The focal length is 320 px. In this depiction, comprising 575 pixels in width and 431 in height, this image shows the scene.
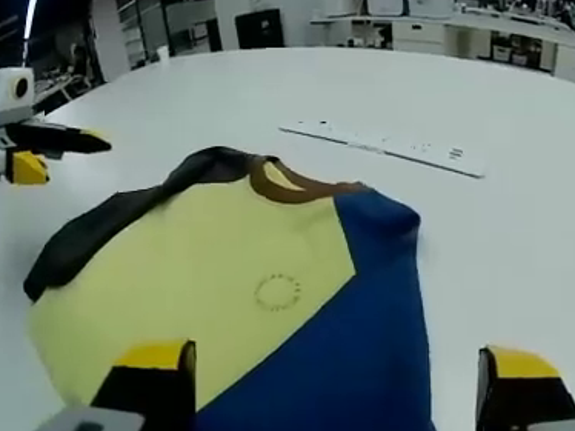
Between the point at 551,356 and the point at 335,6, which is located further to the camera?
the point at 335,6

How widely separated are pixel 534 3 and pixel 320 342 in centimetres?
563.7

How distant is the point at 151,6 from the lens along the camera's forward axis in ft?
15.366

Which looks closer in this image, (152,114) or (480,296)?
(480,296)

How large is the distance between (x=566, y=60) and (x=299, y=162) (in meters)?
1.975

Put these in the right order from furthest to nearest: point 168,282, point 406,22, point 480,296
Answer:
point 406,22, point 168,282, point 480,296

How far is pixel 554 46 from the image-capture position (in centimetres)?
131.1

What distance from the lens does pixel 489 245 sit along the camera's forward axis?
22.3cm

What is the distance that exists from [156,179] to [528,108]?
0.598 meters

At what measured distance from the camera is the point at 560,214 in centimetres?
22.5

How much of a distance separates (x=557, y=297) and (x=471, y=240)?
0.286ft

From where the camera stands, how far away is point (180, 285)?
0.241 meters

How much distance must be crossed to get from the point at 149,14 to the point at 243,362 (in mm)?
6440

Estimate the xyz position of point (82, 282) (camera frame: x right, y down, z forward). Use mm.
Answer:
(-185, 62, 245)

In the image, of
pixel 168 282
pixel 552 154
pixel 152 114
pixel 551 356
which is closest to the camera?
pixel 551 356

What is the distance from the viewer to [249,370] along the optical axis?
0.575 ft

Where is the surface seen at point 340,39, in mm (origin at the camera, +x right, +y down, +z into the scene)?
(425, -1521, 2484)

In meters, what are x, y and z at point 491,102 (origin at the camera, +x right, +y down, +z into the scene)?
(0.345, -0.192, 0.452)

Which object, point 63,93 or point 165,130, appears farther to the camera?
point 63,93

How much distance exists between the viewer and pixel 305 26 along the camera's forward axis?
2444 millimetres

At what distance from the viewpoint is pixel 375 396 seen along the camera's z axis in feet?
0.469

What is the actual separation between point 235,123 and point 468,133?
0.359 meters

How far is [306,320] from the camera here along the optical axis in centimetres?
19.5
